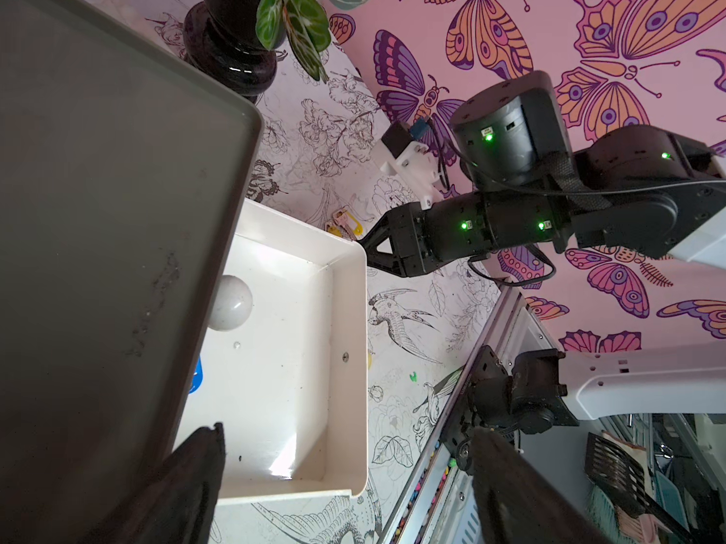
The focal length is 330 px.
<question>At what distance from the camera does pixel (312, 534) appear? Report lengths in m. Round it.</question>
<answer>0.34 metres from the camera.</answer>
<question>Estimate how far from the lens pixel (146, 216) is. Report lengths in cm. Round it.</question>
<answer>Roughly 14 centimetres from the viewpoint.</answer>
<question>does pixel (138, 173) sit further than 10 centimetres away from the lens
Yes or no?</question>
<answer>Yes.</answer>
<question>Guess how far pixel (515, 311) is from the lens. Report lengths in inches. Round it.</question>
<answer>The camera is 28 inches from pixel (515, 311).</answer>
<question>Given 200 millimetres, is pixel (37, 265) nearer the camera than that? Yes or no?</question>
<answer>Yes.</answer>
